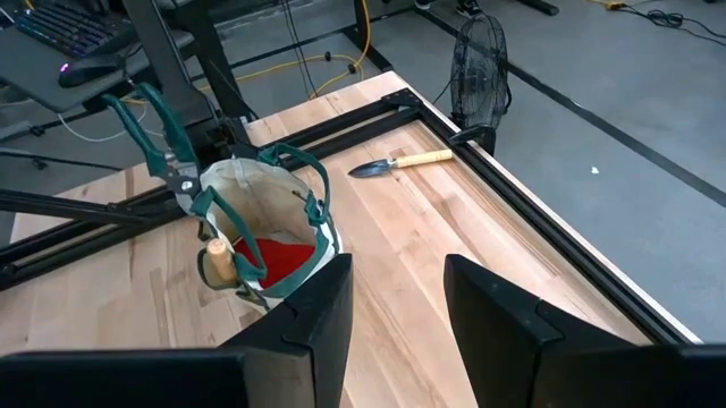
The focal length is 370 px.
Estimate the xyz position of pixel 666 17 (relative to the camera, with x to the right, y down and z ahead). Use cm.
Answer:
(202.2, -127.0, 247.6)

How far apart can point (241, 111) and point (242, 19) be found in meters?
2.610

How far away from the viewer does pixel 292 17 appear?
3.101 m

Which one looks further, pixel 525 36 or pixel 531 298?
pixel 525 36

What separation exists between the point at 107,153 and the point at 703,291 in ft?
9.549

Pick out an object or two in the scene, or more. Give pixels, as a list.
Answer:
- wooden handle (216, 258)

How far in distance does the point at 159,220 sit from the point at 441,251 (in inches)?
17.57

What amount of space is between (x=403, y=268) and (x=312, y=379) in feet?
1.456

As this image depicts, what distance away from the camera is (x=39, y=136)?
230.3 cm

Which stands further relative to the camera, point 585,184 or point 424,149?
point 585,184

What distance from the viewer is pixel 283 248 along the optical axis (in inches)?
18.93

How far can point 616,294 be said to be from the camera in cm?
42.5

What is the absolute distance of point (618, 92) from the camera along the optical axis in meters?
2.047

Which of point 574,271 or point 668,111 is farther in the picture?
point 668,111

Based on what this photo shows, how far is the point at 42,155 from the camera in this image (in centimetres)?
210.3

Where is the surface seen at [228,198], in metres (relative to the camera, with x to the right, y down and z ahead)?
(-0.180, -0.006, 0.464)

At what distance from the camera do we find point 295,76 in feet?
8.203

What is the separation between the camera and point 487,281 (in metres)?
0.084
